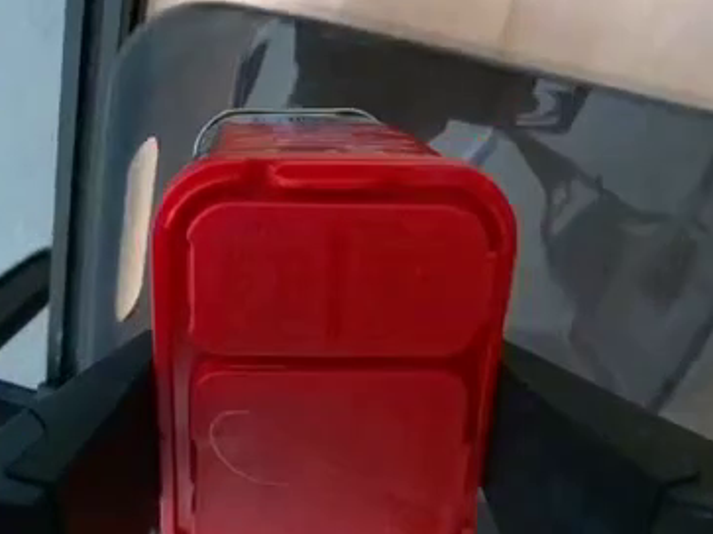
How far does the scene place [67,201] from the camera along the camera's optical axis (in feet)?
0.71

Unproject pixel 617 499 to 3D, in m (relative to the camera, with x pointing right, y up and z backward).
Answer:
(0.026, -0.024, -0.071)

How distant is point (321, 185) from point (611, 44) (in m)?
0.15

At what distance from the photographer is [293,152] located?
0.268 ft

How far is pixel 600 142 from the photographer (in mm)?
206

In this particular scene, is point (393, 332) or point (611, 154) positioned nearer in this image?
point (393, 332)

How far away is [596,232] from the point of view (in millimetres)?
220

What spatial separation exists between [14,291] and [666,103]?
311 millimetres

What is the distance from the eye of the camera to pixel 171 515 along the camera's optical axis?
0.09m

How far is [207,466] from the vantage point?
8.5 centimetres

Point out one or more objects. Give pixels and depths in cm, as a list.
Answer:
- red-lidded spice container [329, 389]: 8.3 cm

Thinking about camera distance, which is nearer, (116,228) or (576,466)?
(576,466)

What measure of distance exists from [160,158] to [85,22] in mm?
50

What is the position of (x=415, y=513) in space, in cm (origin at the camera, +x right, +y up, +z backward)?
(0.8, -3.5, -9.3)

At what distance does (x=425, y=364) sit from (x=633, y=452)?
25 mm

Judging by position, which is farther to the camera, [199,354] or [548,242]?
[548,242]

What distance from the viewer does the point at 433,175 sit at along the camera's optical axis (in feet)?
0.25

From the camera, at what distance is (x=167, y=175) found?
0.708ft
